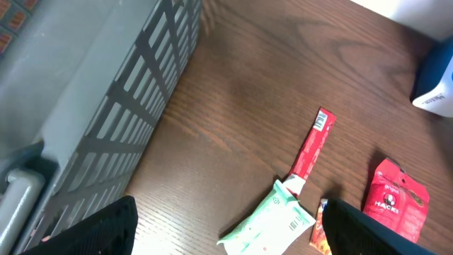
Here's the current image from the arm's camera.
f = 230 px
<question>If the red pouch @ 398,197 is dragged toward the package @ 265,234, which side of the red pouch @ 398,197 trails, right or left?</question>
<answer>right</answer>
<question>If a grasp were aimed at the exact centre of this view, on which side of the red pouch @ 398,197 would the gripper close, right or left?</question>
<answer>left</answer>
